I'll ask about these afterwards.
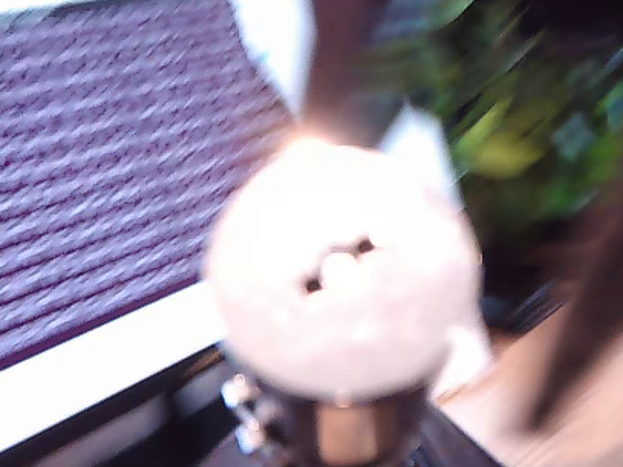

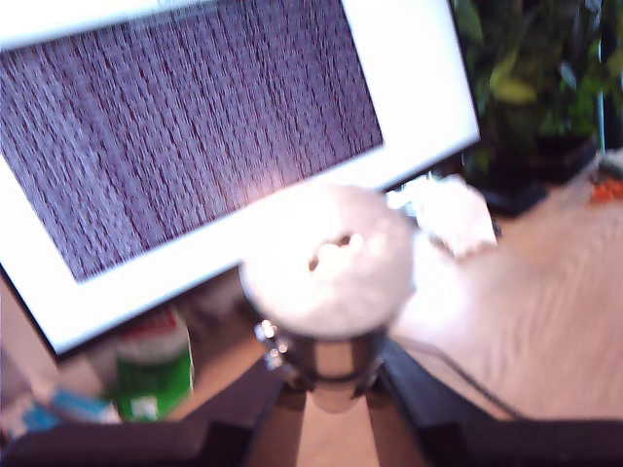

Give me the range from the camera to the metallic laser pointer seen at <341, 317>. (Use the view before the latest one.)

I'd say 2.7 inches.

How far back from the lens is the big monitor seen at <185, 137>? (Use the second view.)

Approximately 15.5 inches.

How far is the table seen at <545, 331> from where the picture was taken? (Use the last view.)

Its depth is about 15.9 inches.

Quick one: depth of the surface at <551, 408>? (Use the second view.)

The depth is 13.1 inches.

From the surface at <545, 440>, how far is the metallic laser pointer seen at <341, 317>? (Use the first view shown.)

I get 19.6 inches.

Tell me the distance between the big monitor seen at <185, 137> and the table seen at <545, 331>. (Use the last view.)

Best guess: 14.5 inches.

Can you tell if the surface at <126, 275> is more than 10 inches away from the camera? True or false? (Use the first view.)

true

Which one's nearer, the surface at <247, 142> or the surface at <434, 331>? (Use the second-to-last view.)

The surface at <434, 331> is nearer the lens.

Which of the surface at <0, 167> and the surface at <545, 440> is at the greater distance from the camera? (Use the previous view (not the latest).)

The surface at <545, 440>.

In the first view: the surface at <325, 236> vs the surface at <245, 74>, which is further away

The more distant is the surface at <245, 74>.

